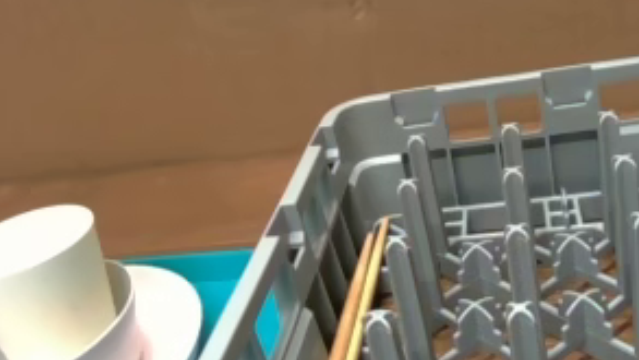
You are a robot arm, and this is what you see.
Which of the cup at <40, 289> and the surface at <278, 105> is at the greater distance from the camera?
The surface at <278, 105>
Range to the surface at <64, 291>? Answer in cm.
Around 38 cm
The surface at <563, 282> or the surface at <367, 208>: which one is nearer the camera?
The surface at <563, 282>
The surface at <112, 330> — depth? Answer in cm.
Around 38 cm
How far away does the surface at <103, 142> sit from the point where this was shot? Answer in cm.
Around 72 cm
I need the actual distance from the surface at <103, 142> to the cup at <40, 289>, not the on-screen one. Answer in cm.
Around 37 cm
